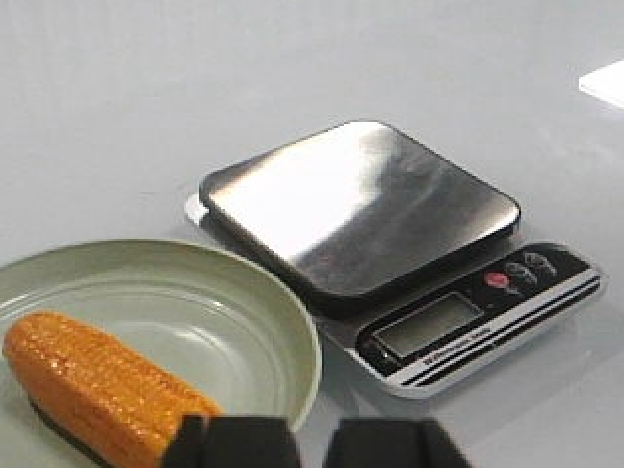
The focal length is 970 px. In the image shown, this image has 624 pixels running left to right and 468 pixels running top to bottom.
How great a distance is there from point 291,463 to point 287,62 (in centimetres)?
69.8

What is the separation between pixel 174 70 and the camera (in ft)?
2.52

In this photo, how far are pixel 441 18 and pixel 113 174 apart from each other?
0.35m

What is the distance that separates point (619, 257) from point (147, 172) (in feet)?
0.98

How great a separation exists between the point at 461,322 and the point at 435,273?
3.4cm

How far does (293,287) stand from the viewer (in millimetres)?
482

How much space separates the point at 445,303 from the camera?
476mm

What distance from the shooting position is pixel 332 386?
46.1cm

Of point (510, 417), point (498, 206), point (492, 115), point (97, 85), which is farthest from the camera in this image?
point (97, 85)

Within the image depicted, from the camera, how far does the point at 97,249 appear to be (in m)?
0.52

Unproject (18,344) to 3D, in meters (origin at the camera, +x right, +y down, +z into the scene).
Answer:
(-0.130, 0.049, 0.429)

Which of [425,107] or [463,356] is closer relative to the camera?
[463,356]

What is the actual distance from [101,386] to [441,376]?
15.0 cm

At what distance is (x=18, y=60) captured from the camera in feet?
2.60

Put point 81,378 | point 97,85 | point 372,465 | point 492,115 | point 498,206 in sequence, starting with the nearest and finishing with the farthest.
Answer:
point 372,465 < point 81,378 < point 498,206 < point 492,115 < point 97,85

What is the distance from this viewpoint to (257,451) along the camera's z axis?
0.10 m

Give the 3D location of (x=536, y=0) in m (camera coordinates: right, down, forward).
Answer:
(0.202, -0.210, 0.880)

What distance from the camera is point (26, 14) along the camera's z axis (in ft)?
2.86

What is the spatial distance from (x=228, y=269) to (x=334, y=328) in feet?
0.23

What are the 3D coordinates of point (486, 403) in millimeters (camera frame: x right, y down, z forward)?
(82, 80, 454)

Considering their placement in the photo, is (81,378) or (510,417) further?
(510,417)

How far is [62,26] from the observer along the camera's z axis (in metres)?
0.84

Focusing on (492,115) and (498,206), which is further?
(492,115)
